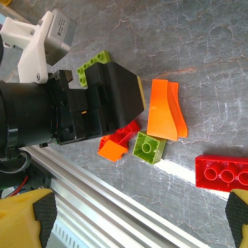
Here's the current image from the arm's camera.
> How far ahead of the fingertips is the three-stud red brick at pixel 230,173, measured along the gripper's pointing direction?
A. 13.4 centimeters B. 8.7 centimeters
B
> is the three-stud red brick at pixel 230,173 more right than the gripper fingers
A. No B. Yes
B
